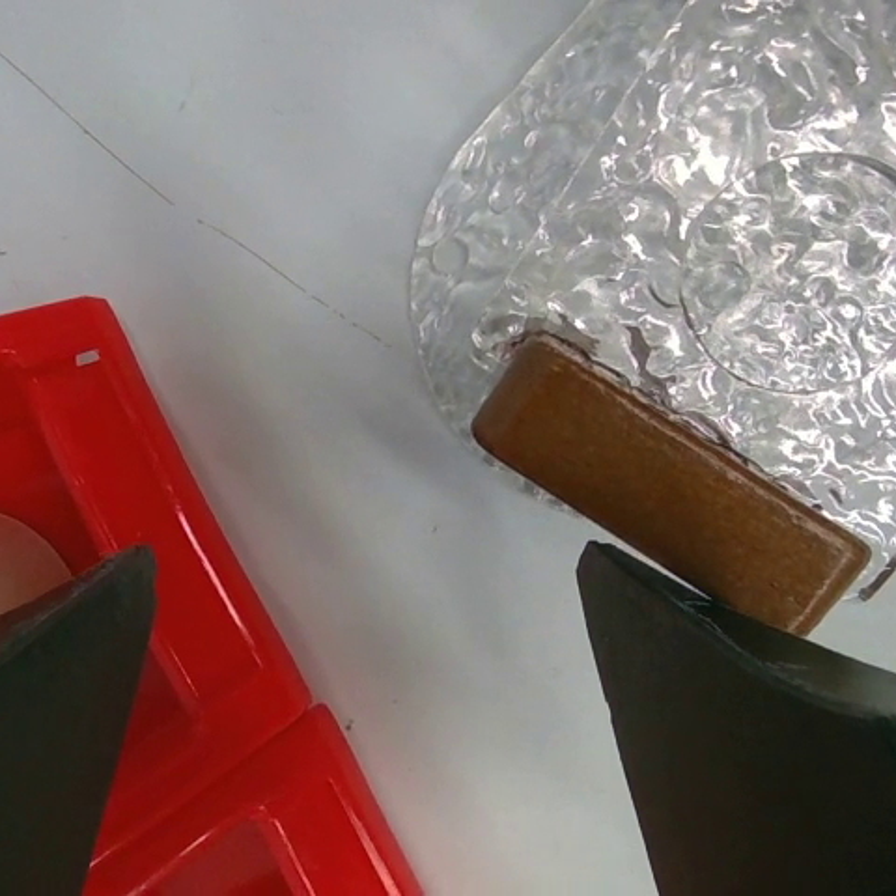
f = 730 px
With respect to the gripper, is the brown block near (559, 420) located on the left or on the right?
right
